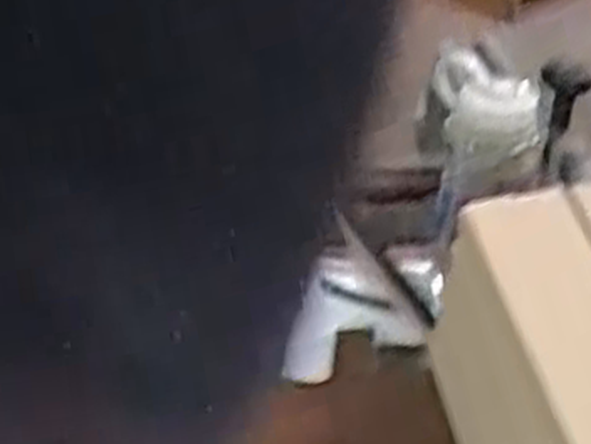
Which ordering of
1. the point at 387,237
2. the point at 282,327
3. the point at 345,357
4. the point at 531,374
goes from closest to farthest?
the point at 282,327 → the point at 531,374 → the point at 345,357 → the point at 387,237

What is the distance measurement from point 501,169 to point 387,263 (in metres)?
0.162

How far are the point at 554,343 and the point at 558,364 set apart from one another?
15mm

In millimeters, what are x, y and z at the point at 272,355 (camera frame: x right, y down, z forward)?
(-2, 11, 98)

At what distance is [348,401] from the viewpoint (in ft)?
3.015

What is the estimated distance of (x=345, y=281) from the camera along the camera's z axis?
106.0 centimetres

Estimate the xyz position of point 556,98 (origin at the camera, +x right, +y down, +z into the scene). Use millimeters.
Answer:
(219, -103, 966)

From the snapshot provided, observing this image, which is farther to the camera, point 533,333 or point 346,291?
point 346,291

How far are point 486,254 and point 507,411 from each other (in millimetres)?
112

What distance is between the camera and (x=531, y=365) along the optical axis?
837 millimetres

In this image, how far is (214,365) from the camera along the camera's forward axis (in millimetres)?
94

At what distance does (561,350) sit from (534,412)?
5.2 centimetres

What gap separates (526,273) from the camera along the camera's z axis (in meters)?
0.850

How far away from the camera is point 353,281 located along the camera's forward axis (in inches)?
41.79

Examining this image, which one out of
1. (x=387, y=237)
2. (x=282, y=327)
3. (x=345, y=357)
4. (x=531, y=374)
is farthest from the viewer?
(x=387, y=237)

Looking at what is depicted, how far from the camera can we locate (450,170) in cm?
98.0

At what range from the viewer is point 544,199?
2.835ft

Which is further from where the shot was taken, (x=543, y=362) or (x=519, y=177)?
(x=519, y=177)

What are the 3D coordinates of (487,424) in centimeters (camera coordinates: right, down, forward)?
(13.6, 14.3, 82.7)

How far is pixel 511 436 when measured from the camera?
81.8 cm

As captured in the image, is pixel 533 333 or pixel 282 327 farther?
pixel 533 333

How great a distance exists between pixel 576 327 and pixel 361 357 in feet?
0.636

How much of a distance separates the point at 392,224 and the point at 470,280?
0.273 metres
